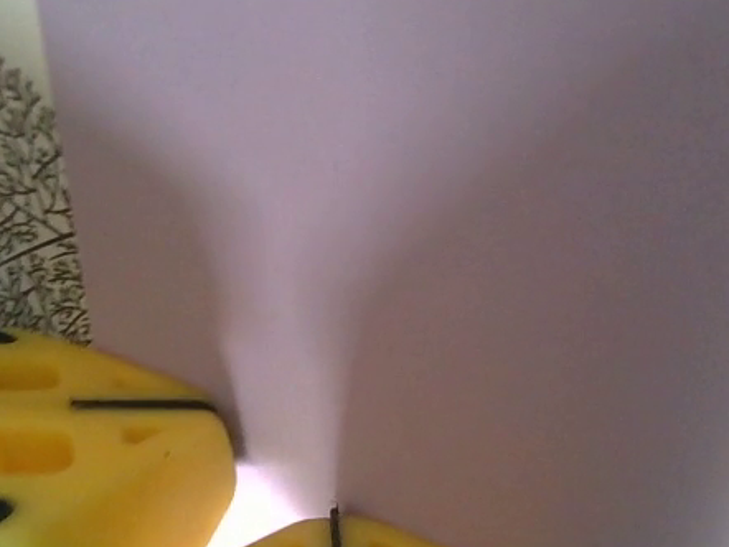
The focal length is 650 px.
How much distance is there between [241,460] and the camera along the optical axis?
0.10 metres

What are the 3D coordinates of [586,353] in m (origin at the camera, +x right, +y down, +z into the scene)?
(0.024, 0.009, 0.072)

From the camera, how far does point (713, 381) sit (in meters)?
0.07

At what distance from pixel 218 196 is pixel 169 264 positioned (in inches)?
0.59

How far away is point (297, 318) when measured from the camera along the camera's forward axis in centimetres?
8.6

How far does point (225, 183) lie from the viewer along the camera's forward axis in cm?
8.3

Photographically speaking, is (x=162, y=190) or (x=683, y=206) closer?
(x=683, y=206)

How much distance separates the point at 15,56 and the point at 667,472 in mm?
100

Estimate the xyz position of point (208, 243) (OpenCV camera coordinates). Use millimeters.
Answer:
(-22, -4, 88)

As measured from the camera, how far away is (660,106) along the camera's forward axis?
61mm

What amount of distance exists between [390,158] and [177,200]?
32 millimetres

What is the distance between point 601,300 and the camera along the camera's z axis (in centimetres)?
6.9

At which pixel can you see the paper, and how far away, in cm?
[456,206], 7.2 cm

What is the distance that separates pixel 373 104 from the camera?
0.07 metres

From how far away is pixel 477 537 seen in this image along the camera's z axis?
87 millimetres

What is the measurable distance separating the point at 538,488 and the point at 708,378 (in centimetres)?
2.4
